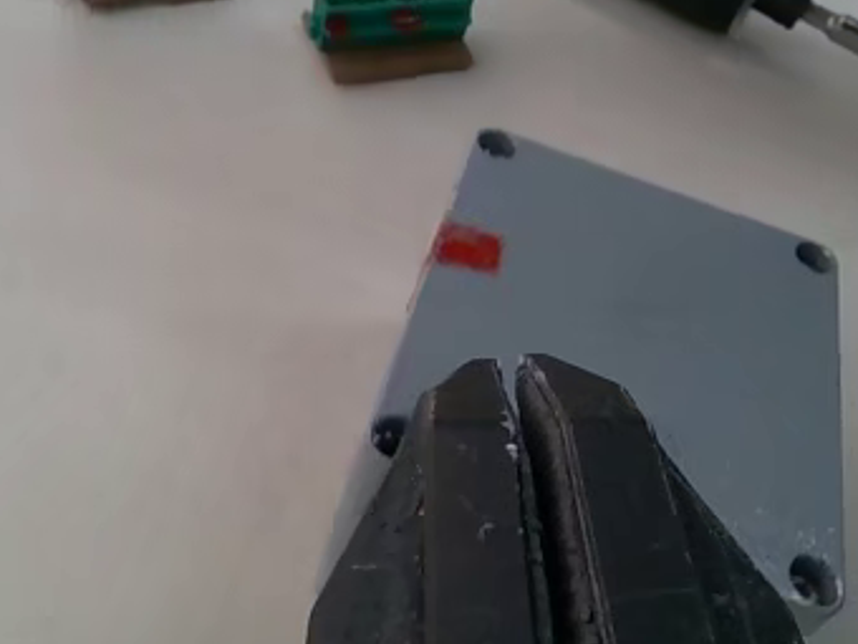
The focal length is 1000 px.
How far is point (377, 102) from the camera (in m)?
0.271
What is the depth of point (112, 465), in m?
0.190
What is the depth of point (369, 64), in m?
0.274
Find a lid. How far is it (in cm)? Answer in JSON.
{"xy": [642, 354], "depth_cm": 15.9}
